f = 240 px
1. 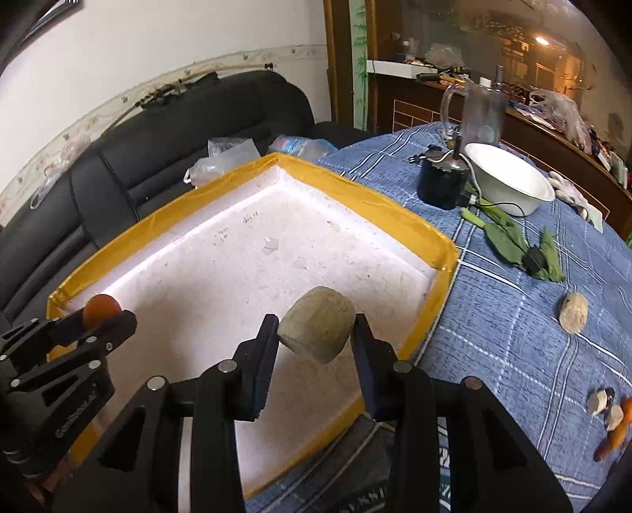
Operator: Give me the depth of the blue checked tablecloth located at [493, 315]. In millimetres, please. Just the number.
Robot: 160
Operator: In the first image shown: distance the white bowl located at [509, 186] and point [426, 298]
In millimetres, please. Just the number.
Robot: 181
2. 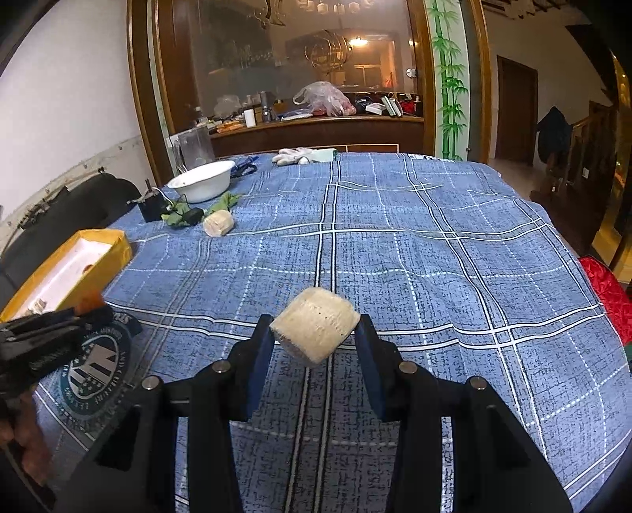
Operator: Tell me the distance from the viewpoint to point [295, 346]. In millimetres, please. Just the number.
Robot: 101
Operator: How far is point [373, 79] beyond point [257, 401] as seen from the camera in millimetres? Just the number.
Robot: 717
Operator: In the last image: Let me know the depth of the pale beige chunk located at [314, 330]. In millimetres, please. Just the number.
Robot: 103
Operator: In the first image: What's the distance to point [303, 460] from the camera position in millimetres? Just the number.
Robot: 83
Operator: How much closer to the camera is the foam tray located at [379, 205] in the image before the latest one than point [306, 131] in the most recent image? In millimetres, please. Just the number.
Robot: 636
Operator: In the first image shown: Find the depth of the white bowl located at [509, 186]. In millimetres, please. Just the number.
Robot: 199
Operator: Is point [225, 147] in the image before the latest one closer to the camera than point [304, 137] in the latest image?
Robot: yes
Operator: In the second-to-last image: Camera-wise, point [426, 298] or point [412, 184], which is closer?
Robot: point [426, 298]
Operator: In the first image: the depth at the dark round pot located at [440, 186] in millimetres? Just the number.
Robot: 235
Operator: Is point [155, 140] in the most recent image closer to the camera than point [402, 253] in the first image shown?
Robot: no
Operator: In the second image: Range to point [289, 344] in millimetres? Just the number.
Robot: 104
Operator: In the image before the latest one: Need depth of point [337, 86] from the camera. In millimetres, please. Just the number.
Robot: 1009
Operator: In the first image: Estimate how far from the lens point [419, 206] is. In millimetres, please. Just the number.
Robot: 252
